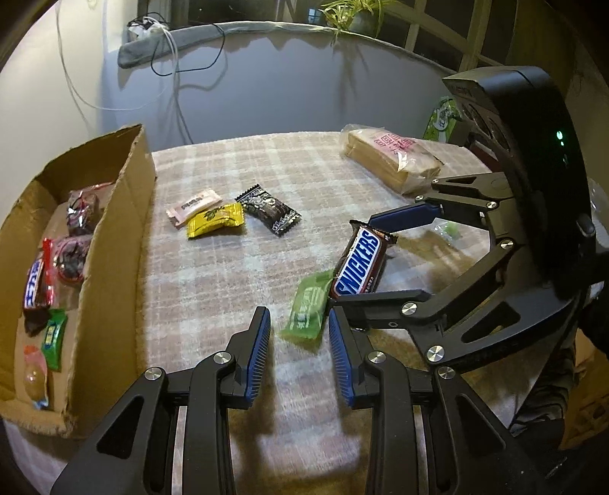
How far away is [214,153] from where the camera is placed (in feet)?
0.811

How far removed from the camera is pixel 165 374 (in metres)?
0.067

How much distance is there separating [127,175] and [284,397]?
173 mm

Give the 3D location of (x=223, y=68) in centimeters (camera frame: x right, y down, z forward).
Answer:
(-20.5, -49.3, 45.7)

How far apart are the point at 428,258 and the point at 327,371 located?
130mm

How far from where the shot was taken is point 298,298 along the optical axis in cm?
14.2

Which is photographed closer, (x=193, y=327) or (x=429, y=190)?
(x=193, y=327)

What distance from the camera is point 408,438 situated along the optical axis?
4.1cm

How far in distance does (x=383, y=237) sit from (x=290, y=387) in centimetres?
11.7

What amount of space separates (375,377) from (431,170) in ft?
0.790

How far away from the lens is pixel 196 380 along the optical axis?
6.5cm

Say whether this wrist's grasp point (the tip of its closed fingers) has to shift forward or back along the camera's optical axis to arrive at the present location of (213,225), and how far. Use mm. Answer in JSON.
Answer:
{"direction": "forward", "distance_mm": 36}

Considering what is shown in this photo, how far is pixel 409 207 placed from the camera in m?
0.161

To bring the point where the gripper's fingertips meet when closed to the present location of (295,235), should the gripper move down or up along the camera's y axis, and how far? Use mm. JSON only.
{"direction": "up", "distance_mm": 49}

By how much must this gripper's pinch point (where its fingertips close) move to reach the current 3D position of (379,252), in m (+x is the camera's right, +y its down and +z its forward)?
(0.054, -0.036, 0.024)

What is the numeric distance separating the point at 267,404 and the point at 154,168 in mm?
243

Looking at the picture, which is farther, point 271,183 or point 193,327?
point 271,183

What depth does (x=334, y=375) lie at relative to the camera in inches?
4.63

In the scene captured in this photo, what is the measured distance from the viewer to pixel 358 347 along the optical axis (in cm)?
8.5

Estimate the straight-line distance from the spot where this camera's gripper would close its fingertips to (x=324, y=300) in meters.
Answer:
0.016

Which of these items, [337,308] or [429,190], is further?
[429,190]

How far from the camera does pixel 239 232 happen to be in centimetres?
17.7

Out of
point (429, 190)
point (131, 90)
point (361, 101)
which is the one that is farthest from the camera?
point (361, 101)

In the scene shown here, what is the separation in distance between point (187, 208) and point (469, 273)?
203 mm

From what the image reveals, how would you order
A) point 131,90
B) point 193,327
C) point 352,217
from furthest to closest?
point 131,90
point 352,217
point 193,327

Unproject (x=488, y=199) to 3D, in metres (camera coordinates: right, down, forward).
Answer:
(0.122, -0.035, 0.114)

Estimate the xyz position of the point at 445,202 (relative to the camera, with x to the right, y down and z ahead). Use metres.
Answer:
(0.102, -0.036, 0.141)
